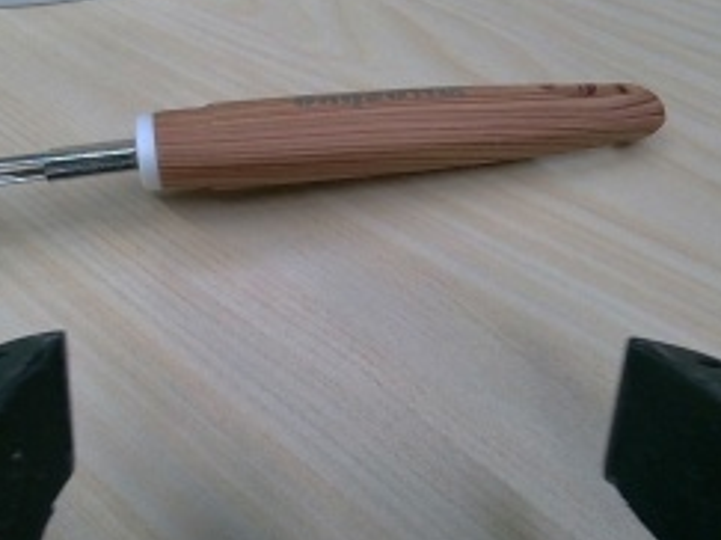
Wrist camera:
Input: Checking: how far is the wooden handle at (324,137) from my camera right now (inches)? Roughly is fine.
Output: The wooden handle at (324,137) sits about 5 inches away.
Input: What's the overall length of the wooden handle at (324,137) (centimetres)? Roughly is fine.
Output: 12 centimetres or so.
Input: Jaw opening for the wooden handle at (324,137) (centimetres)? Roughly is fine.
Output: I'd estimate 2 centimetres.
